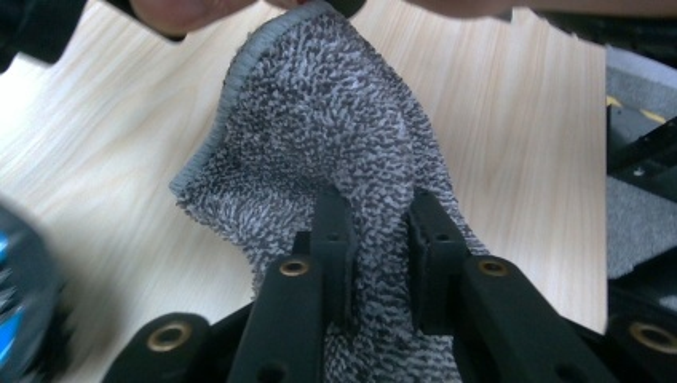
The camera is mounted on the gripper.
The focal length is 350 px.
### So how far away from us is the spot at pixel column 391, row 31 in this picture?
Roughly 23.1 centimeters

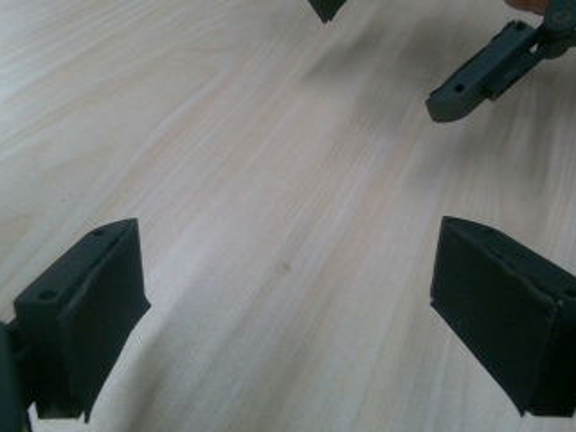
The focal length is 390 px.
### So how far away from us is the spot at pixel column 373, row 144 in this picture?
Roughly 19.6 centimeters

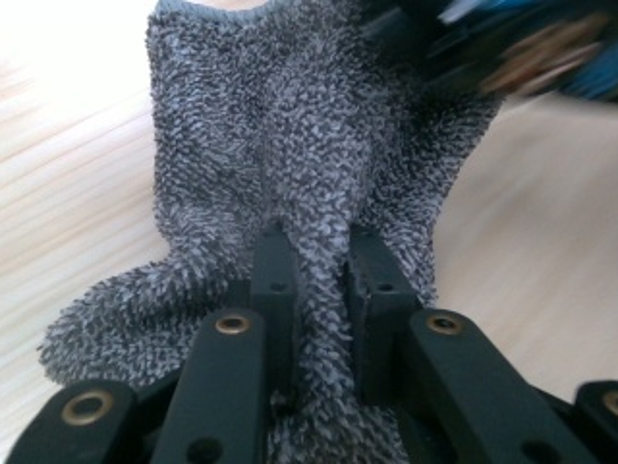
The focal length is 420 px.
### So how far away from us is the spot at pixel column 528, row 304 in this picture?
Roughly 16.9 centimeters

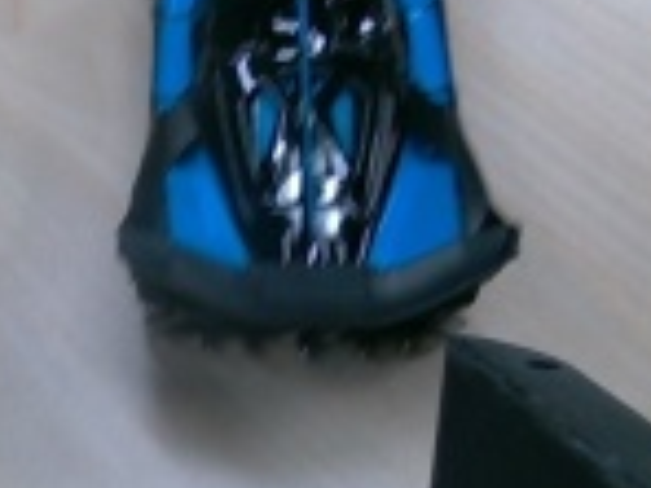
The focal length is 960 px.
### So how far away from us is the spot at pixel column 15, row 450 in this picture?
Roughly 17.4 centimeters

